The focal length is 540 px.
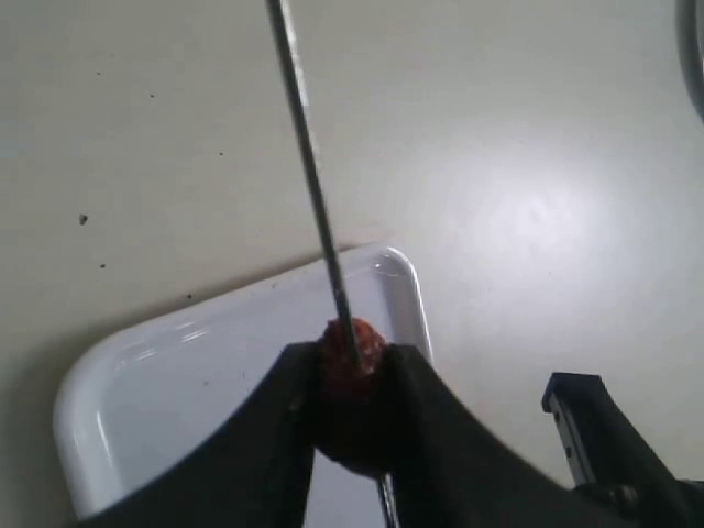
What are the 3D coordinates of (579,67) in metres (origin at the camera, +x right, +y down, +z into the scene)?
(0.202, -0.152, 0.482)

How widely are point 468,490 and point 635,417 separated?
53.3cm

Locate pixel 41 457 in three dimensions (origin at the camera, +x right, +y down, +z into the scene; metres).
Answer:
(-0.116, 0.082, 0.206)

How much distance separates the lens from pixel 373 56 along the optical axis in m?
0.326

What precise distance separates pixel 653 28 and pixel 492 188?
35.3cm

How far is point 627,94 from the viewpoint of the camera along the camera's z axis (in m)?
0.540

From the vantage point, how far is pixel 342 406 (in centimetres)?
10.4

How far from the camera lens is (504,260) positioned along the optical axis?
399 millimetres

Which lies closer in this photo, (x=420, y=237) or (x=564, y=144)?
(x=420, y=237)

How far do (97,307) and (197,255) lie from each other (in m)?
0.047

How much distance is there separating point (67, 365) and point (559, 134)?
15.71 inches

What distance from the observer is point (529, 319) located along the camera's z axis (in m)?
0.416

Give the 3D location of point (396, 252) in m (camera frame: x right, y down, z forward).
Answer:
(0.028, 0.008, 0.328)

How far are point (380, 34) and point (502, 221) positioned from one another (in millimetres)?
161

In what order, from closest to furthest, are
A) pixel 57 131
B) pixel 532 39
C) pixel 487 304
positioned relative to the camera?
pixel 57 131 → pixel 487 304 → pixel 532 39

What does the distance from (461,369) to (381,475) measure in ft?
0.876

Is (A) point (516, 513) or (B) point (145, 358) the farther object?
(B) point (145, 358)

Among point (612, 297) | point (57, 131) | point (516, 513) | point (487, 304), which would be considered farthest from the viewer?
point (612, 297)

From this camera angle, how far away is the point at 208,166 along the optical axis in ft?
0.836

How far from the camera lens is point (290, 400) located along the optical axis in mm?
90

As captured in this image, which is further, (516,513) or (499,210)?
(499,210)

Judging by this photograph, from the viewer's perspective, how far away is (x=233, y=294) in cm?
25.8

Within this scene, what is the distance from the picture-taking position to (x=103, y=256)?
0.735 ft
